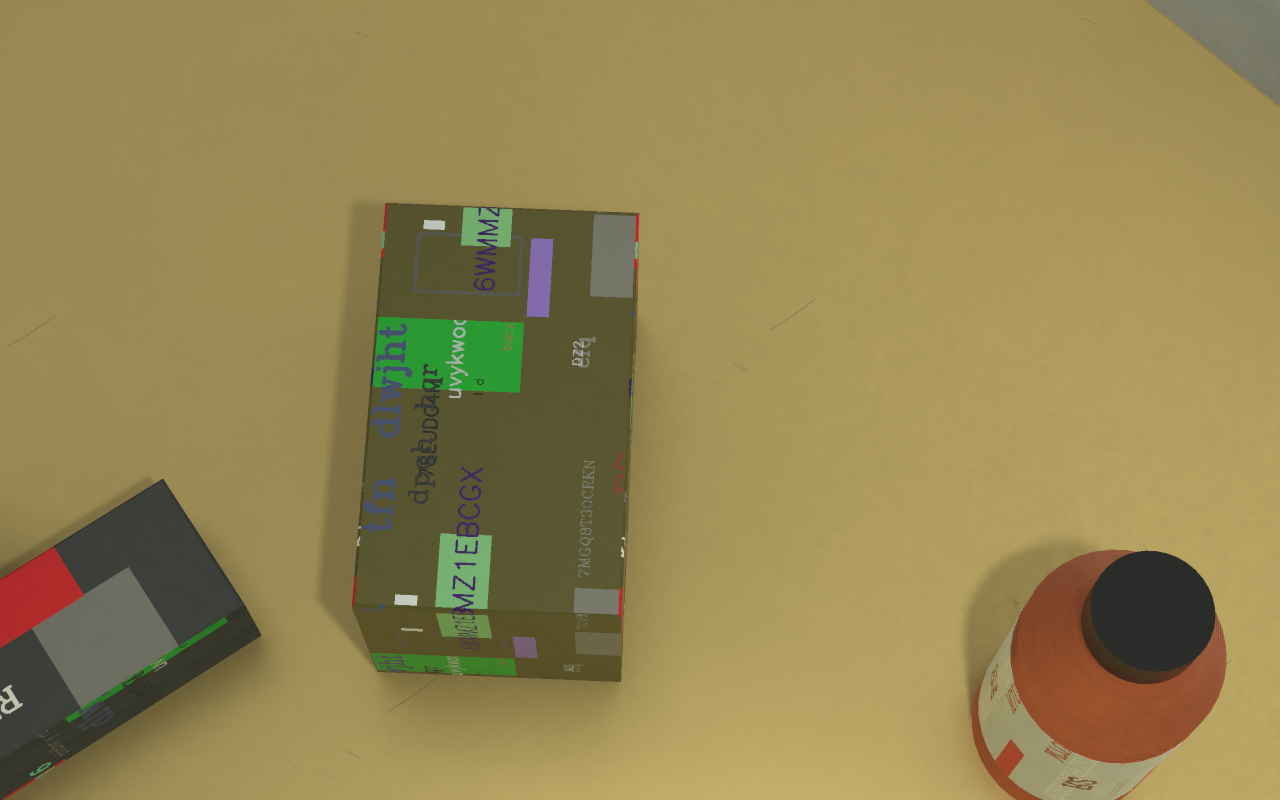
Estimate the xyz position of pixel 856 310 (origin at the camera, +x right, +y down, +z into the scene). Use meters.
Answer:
(0.066, -0.027, 0.751)

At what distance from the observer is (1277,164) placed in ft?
2.522

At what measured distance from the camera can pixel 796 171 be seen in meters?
0.767

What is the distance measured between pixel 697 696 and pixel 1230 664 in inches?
6.12

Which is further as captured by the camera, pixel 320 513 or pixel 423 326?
pixel 320 513

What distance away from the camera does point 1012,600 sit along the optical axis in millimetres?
720

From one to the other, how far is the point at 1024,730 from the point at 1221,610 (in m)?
0.106

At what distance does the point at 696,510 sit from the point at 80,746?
0.625 feet

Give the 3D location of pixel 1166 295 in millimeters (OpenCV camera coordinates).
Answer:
(162, -32, 753)

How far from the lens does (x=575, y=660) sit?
2.256ft

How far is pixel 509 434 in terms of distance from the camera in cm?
65.9

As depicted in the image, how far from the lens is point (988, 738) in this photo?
685 mm

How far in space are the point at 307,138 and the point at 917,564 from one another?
0.232 meters

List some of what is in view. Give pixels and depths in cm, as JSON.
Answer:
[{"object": "box", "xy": [499, 443], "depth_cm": 65.8}]

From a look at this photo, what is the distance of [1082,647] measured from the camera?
0.604m

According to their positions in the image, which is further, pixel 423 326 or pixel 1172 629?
pixel 423 326

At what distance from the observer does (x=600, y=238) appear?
2.225 ft

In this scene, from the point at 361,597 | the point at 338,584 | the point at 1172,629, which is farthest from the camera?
the point at 338,584
